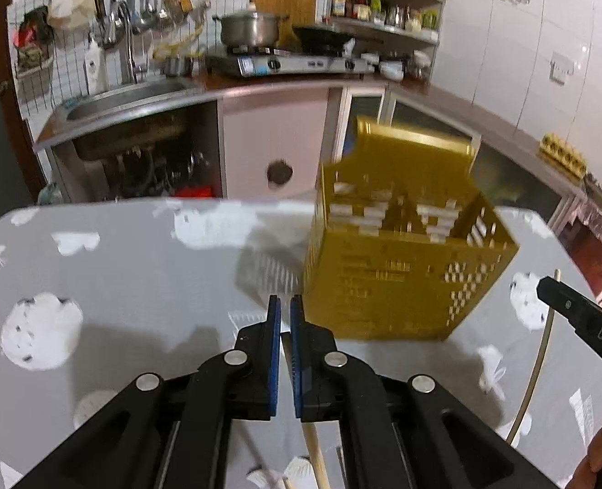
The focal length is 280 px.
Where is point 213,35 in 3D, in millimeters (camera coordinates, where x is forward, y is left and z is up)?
(1061, 417, 1032)

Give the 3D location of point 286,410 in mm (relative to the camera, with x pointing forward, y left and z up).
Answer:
(191, 9, -129)

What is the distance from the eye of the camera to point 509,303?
0.926 ft

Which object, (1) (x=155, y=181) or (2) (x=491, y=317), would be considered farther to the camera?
(1) (x=155, y=181)

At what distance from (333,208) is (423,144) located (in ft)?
0.300

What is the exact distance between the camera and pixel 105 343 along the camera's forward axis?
19.9 centimetres

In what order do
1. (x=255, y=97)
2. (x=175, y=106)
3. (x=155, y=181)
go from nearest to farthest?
(x=175, y=106) < (x=255, y=97) < (x=155, y=181)

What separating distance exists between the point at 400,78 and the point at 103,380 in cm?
171.9

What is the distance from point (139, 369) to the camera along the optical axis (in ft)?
0.626

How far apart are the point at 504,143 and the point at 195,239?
1.209m

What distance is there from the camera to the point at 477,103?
1.340m

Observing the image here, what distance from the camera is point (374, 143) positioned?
0.192 metres

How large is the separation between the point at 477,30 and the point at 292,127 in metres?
1.371

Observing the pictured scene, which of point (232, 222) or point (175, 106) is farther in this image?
point (175, 106)

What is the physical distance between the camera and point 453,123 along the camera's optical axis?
105.2cm

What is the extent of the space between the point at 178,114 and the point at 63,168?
43.9 centimetres

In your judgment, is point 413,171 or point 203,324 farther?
point 203,324

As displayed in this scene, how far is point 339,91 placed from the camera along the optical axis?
1.110m

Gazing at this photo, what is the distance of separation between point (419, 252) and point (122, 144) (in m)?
0.939

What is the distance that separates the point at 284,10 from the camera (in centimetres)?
114.9

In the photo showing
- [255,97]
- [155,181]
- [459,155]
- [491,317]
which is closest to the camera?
[459,155]

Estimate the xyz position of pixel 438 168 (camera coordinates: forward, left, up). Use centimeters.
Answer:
(20.4, -11.2, 6.0)

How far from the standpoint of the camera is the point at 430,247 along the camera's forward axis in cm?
16.0
